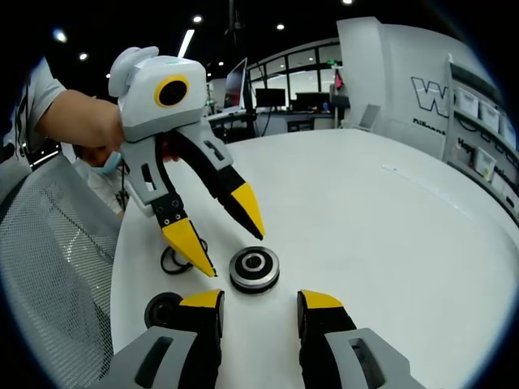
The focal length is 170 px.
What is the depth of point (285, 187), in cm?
28.3
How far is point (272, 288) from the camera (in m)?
0.132
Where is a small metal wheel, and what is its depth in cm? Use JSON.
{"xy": [255, 265], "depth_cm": 13.4}
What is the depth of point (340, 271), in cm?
14.2
